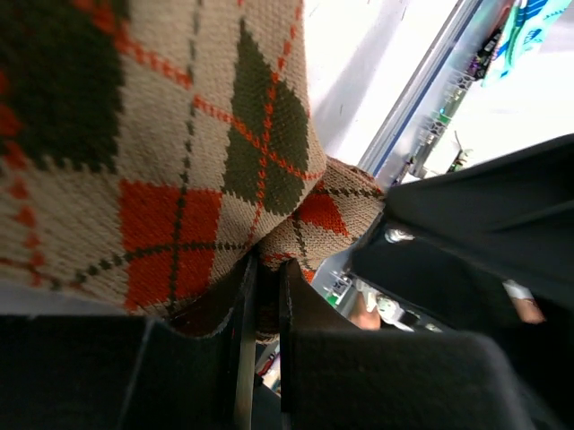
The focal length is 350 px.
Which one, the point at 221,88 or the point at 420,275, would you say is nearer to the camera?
the point at 221,88

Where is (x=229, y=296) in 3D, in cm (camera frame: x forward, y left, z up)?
(9.3, 1.5, -2.1)

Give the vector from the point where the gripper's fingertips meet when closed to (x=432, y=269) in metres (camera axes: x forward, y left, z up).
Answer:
(0.022, -0.078, -0.008)

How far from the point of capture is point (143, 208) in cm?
7.1

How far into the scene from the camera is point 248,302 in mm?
90

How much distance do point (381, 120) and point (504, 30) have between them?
621 mm

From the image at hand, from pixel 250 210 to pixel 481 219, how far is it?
78 mm

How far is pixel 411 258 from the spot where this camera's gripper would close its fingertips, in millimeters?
72

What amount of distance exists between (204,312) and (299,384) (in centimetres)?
5.5

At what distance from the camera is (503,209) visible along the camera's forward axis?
0.121 metres

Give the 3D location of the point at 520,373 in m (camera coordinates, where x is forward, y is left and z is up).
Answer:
(0.150, -0.101, -0.067)

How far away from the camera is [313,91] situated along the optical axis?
0.428 ft

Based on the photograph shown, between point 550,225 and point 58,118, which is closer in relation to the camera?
point 58,118

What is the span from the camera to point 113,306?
0.277 ft

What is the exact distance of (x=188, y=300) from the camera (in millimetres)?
102

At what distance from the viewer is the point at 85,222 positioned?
63 millimetres

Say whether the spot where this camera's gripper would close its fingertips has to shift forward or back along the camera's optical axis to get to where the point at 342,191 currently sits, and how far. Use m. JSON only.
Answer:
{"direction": "back", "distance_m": 0.022}

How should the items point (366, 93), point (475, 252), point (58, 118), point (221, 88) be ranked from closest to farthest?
1. point (58, 118)
2. point (221, 88)
3. point (475, 252)
4. point (366, 93)

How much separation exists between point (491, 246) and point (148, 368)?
0.114 m

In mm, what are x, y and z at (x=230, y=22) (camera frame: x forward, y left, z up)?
(64, 10, 36)

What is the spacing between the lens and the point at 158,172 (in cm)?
6.8

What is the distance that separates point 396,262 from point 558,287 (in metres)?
0.071

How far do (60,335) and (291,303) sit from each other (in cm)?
6.2

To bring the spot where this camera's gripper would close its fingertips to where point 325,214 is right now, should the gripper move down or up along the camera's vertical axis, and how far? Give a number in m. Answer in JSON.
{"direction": "up", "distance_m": 0.019}

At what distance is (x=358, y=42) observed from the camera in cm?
14.3

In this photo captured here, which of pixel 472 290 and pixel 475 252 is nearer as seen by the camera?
pixel 475 252

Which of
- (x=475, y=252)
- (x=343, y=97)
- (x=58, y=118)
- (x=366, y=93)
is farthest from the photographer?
(x=366, y=93)
